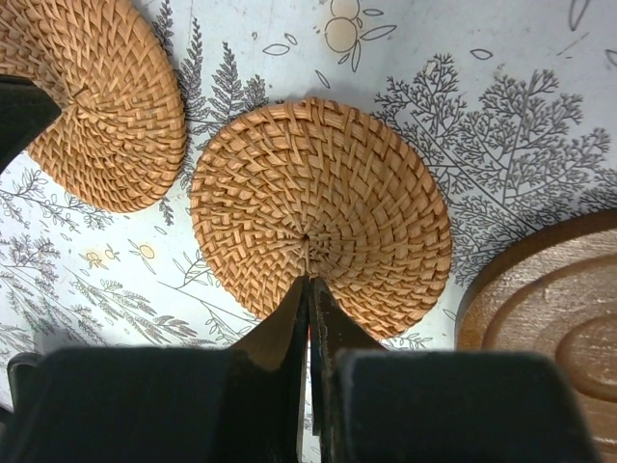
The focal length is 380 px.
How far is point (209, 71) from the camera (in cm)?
13.3
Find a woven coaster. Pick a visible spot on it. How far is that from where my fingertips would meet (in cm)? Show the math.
Where the fingertips would meet: pixel (310, 283), depth: about 14.9 cm
Woven coaster: pixel (309, 187), depth: about 13.6 cm
Ahead = object depth - fingertip depth = 13.6 - 14.9 = -1.3 cm
Right of the fingertips: about 0.0 cm
Down from the fingertips: about -3.6 cm
Straight-line distance = sqrt(ahead^2 + right^2 + down^2) = sqrt((-1.3)^2 + 0.0^2 + (-3.6)^2) = 3.8 cm
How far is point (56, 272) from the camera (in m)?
0.23
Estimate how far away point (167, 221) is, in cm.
17.6
